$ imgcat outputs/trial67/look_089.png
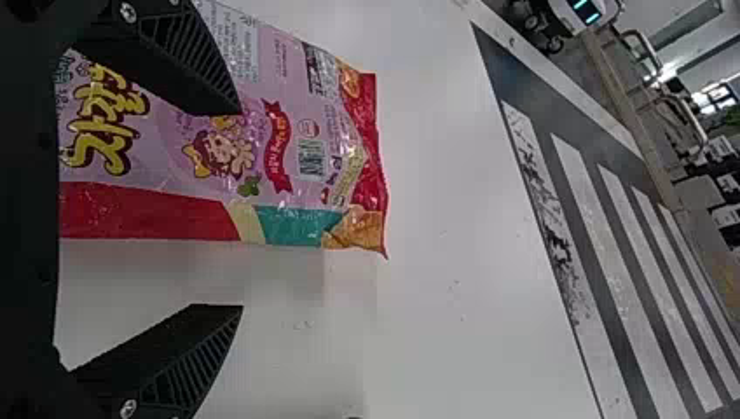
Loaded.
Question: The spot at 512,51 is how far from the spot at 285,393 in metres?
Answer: 3.92

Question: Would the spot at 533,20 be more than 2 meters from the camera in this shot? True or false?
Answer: True

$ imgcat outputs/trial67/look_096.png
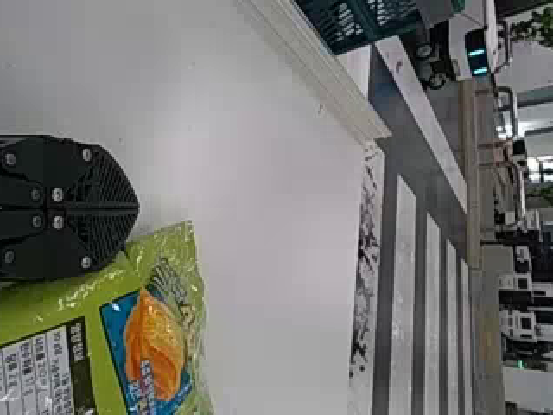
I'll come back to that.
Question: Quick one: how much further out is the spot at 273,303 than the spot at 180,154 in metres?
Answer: 0.08

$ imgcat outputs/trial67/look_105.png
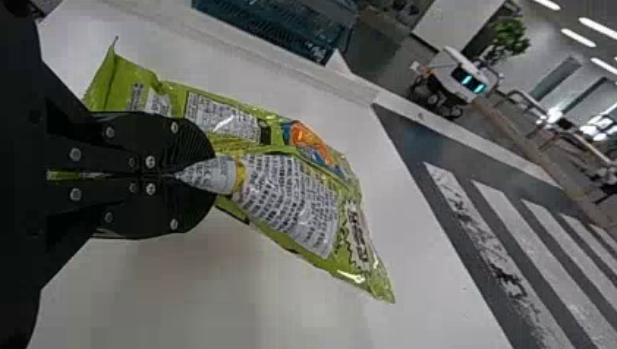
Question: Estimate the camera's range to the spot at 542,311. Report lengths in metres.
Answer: 2.08

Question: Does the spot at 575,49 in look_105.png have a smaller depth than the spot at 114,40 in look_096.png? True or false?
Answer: False

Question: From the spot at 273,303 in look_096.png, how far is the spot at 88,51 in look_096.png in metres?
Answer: 0.25

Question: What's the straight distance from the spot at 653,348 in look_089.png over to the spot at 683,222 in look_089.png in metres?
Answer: 3.69

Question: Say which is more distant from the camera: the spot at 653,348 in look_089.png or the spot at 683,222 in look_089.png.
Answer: spot at 683,222 in look_089.png

